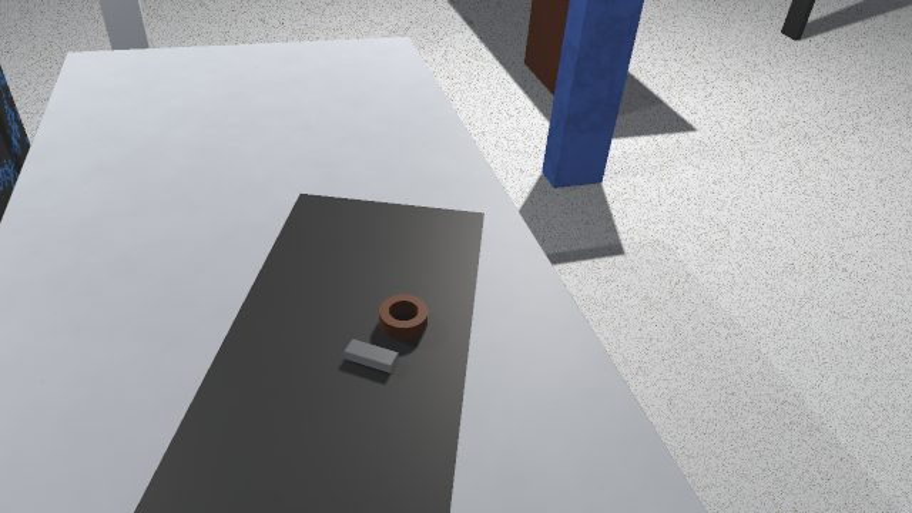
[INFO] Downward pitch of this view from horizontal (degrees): 38
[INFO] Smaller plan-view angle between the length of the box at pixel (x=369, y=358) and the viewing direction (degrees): 74
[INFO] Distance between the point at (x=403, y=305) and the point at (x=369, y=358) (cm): 9
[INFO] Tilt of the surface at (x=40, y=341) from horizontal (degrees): 0
